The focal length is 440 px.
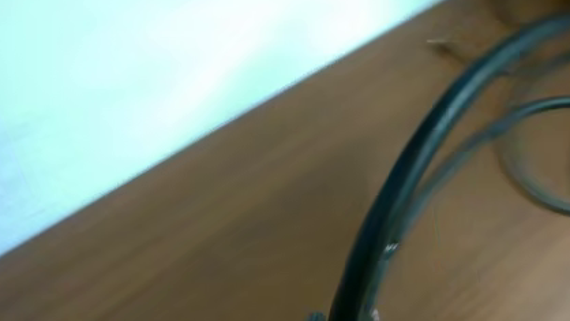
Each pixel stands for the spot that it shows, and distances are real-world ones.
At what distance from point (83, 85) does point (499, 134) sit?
518 mm

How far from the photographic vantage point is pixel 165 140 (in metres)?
0.623

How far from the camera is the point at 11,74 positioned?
46.8 cm

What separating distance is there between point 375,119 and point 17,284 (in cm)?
48.7

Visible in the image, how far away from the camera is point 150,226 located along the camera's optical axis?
1.851ft

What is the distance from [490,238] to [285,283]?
24.1cm

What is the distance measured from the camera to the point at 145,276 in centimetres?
51.9

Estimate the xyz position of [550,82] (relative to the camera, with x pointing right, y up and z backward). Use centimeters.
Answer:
(40.8, 12.1, -63.7)

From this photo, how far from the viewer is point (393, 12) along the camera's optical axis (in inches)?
29.76

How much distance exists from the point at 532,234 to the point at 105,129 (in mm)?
519

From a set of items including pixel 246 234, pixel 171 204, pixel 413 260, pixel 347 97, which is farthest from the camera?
pixel 347 97

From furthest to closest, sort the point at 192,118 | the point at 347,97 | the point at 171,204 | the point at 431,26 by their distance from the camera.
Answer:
the point at 431,26 → the point at 347,97 → the point at 192,118 → the point at 171,204

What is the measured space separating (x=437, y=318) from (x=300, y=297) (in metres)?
0.146

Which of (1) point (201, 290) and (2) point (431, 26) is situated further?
(2) point (431, 26)

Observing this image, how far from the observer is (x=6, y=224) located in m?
0.555

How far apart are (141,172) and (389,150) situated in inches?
13.20

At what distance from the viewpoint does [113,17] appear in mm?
493

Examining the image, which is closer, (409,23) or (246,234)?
(246,234)

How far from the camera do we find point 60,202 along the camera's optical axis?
0.581m

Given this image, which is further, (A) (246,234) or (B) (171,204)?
(B) (171,204)

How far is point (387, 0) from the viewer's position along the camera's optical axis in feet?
2.397

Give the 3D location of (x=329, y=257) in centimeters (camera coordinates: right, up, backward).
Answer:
(5.2, -11.1, -50.1)

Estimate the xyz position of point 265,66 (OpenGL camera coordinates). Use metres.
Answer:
(-0.026, 0.135, -0.654)
